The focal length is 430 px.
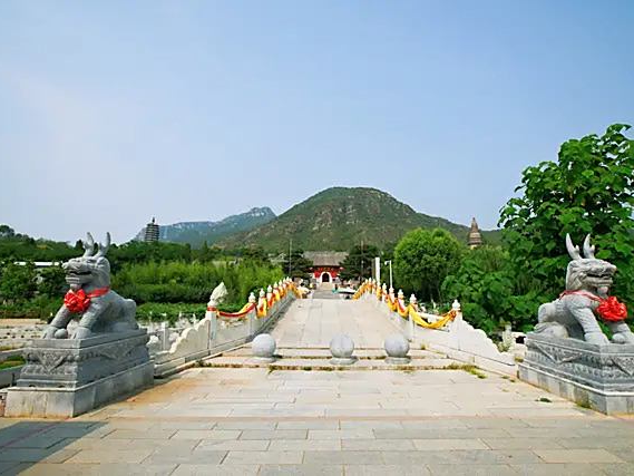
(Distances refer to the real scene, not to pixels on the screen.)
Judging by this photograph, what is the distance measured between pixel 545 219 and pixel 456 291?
4.42 meters

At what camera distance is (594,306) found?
6.07m

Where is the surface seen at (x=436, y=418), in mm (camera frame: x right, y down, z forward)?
(1485, 2247, 5349)

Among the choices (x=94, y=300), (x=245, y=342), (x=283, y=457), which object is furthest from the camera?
(x=245, y=342)

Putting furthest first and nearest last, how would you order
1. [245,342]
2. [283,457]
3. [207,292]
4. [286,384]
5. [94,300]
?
[207,292] → [245,342] → [286,384] → [94,300] → [283,457]

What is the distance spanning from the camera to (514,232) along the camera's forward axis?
33.8ft

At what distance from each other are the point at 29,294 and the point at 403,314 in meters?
29.1

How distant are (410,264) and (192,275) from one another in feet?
55.8

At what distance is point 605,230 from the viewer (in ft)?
30.5

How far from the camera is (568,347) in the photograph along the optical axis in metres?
6.14

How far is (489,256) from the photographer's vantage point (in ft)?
65.4

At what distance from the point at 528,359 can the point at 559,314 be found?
1383 mm

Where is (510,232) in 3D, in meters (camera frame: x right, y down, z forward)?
(4.71, -0.13, 10.38)

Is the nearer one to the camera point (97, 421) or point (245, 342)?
point (97, 421)

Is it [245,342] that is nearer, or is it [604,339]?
[604,339]

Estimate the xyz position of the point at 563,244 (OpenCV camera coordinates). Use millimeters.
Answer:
(5657, 157, 9776)

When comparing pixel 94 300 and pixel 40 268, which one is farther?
pixel 40 268

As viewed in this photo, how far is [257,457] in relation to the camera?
3.99m

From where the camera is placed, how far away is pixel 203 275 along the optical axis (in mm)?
29741

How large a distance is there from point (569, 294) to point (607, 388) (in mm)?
1468

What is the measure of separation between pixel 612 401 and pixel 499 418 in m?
1.42

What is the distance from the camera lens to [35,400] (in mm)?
5352

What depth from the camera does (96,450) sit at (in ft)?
13.8
